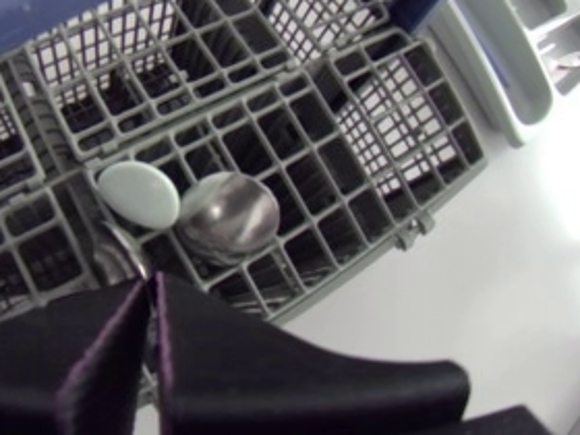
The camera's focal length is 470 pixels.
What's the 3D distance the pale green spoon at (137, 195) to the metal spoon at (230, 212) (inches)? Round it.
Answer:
1 inch.
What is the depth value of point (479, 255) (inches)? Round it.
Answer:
13 inches.
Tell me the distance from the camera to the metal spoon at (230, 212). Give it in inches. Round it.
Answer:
5 inches.
